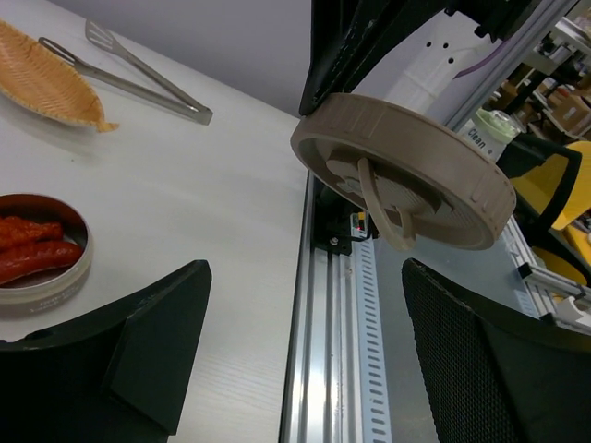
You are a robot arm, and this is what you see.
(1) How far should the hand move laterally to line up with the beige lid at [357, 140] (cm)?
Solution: Right 2.2 cm.
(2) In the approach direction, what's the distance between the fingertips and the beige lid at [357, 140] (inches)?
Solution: ~1.4 in.
